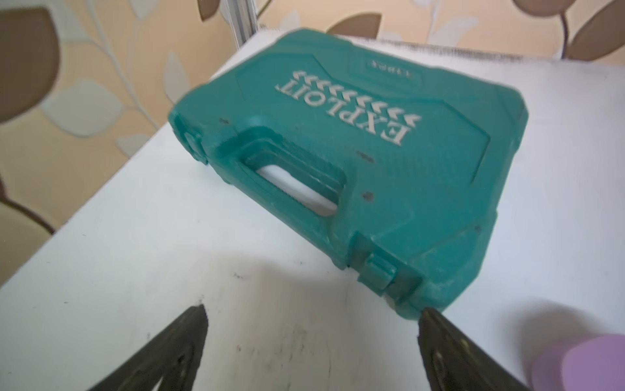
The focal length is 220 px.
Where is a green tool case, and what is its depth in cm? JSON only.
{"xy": [371, 135], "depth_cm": 15.3}
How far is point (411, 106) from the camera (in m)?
0.170
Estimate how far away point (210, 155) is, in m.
0.167
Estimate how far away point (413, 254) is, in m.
0.106
